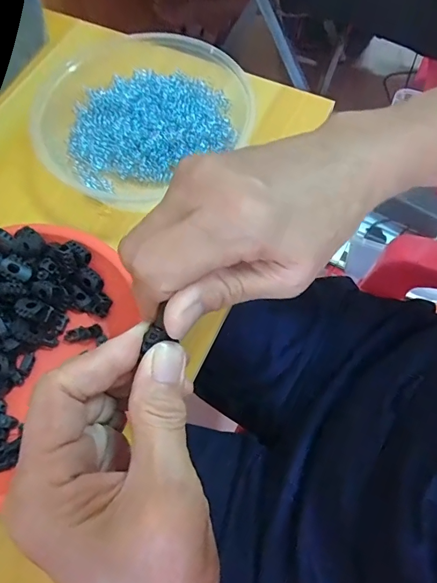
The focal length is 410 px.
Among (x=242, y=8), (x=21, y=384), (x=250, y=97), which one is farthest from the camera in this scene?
(x=242, y=8)

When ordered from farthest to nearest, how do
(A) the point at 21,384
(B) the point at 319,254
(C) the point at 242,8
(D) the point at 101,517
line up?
(C) the point at 242,8
(A) the point at 21,384
(B) the point at 319,254
(D) the point at 101,517

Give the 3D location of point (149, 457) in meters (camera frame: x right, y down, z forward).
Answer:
(-0.025, 0.061, 0.149)

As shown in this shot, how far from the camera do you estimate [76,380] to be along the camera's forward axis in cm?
15.5

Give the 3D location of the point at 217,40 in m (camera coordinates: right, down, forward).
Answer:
(-0.002, -0.701, 1.140)

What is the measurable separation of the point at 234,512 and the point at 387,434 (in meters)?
0.15

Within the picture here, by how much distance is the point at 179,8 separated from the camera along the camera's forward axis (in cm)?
108.5

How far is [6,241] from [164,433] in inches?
9.11

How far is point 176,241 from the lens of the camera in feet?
0.51

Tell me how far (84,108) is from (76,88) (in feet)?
0.09

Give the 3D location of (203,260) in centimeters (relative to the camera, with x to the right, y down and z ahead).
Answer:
(-0.6, -1.2, 15.7)

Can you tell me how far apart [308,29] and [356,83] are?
8.30 inches

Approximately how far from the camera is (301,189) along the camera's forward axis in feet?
0.56

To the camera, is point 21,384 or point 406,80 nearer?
point 21,384

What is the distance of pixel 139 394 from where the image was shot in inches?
6.41

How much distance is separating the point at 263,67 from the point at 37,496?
1278mm

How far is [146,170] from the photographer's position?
362 millimetres

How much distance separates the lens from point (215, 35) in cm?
113.2

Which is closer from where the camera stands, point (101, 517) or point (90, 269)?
point (101, 517)

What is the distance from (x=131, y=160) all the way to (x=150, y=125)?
36 mm

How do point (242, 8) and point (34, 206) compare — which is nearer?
point (34, 206)

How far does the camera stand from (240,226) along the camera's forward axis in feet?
0.50

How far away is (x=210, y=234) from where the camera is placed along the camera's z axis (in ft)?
0.51
